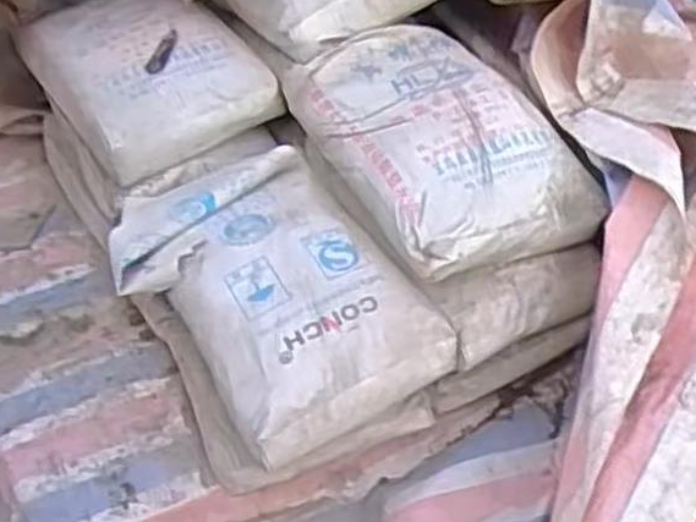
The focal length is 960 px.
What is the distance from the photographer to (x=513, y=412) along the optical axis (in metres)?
1.848

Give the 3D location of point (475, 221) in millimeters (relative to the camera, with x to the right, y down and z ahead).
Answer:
(208, -64, 1574)

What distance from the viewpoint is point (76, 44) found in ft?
6.500

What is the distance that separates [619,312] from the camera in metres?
1.479

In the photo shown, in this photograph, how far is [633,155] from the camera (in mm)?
1573

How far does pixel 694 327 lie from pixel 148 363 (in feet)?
3.249

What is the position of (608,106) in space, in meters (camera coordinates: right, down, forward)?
(0.476, -0.282, 1.754)

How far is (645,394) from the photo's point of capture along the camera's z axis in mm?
1538

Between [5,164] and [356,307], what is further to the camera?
[5,164]

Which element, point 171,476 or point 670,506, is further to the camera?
point 171,476

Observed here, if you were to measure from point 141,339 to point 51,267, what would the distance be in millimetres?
291

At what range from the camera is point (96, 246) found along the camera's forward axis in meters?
2.011

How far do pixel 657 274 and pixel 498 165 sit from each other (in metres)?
0.331

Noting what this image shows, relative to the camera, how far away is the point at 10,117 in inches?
85.61

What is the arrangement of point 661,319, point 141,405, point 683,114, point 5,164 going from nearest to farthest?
point 661,319 < point 683,114 < point 141,405 < point 5,164

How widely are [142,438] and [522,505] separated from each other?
2.220 feet

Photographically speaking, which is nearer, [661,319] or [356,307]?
[661,319]

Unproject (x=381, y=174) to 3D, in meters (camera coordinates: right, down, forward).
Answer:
(0.058, -0.152, 1.684)

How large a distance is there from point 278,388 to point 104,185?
0.599 meters

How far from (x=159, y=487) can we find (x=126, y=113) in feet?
2.245

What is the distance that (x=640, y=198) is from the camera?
1.560m

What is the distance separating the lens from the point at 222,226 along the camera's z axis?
1.708 metres

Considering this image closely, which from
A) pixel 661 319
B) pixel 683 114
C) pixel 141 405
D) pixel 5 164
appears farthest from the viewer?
pixel 5 164
